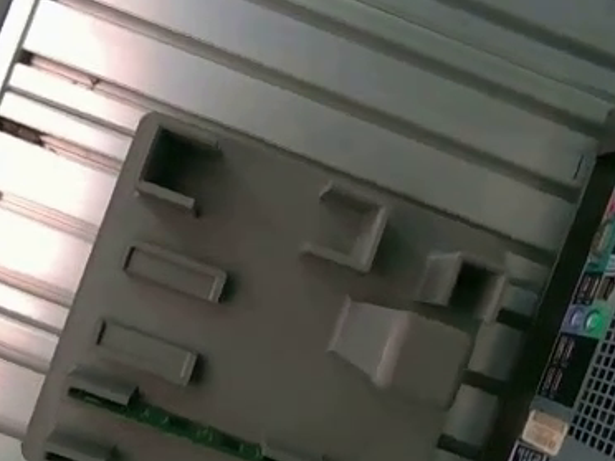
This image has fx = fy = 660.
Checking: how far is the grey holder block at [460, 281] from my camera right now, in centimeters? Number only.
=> 35.1
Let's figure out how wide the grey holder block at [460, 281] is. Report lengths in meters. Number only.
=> 0.043
